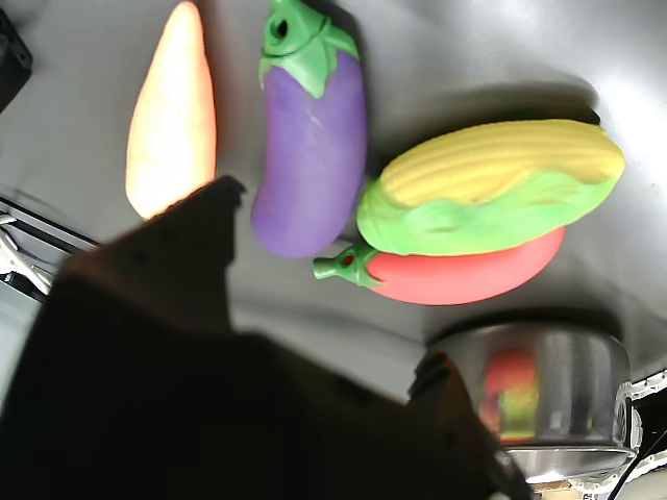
the spot at pixel (603, 36) depth: 12.2 cm.
the spot at pixel (585, 74) camera range: 13.9 cm.
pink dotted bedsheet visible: No.
the brinjal depth: 16.6 cm.
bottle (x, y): Not in view.
dist the spot at pixel (520, 114) to the corn toy at (490, 188): 4.2 cm.
